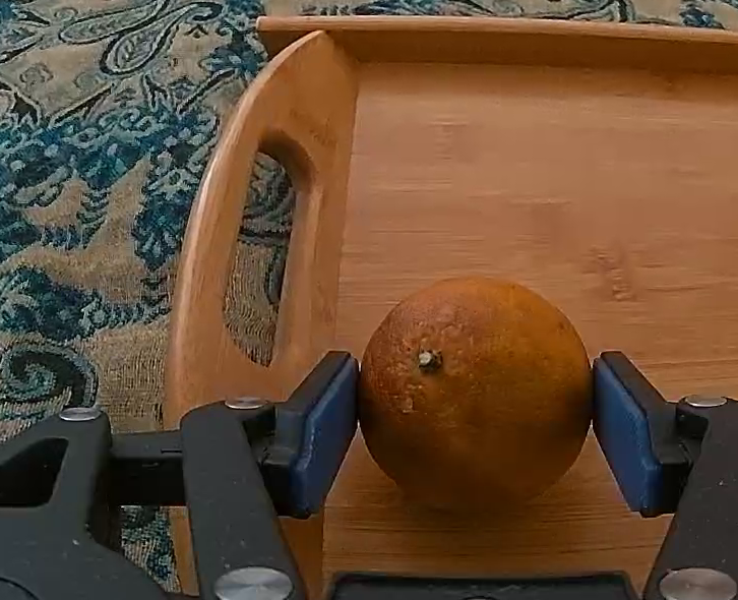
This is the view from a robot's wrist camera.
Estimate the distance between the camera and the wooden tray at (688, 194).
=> It's 24.3 cm away.
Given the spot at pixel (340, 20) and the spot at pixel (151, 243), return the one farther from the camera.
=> The spot at pixel (340, 20) lies farther out.
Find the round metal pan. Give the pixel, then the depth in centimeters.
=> The camera can't see the round metal pan from here.
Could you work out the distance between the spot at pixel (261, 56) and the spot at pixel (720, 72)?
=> Approximately 19.9 cm.
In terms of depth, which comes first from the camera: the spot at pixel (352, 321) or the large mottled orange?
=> It looks like the large mottled orange is nearer.
